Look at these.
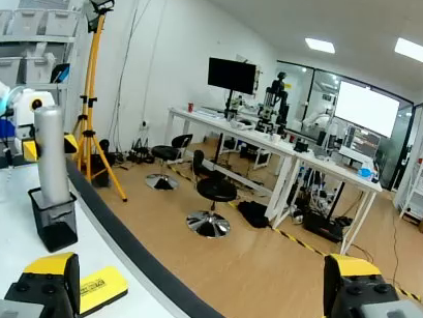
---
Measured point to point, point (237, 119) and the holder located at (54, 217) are 221 cm apart.
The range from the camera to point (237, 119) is 236 cm.
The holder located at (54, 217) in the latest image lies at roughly 29 cm from the camera.
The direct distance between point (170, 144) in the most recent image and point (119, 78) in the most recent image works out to 111 cm.
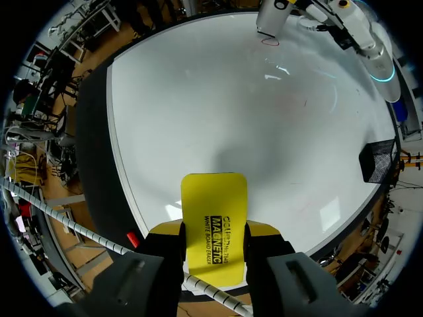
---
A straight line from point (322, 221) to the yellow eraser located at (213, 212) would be 22 cm long.
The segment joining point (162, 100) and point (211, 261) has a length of 23 cm.
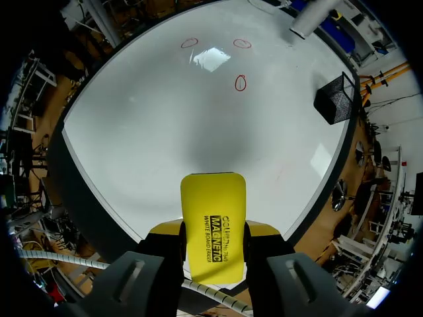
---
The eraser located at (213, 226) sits 9 cm from the camera.
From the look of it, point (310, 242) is 24 cm from the camera.
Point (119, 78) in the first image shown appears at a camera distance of 241 cm.
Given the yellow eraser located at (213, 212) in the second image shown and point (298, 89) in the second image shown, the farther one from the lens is point (298, 89) in the second image shown.
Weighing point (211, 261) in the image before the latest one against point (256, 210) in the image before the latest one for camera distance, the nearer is point (211, 261) in the image before the latest one.
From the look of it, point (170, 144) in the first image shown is 289 cm from the camera.
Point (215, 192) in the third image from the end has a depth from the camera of 156 cm.
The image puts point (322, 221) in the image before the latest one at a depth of 18 cm.
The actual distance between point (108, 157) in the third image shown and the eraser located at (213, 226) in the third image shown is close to 23 cm.
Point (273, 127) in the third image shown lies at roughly 23 cm from the camera.
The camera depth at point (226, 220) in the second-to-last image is 10 cm.
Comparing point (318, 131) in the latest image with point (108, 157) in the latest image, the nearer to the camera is point (108, 157) in the latest image.
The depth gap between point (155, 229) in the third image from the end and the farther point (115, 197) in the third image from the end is 28 cm.
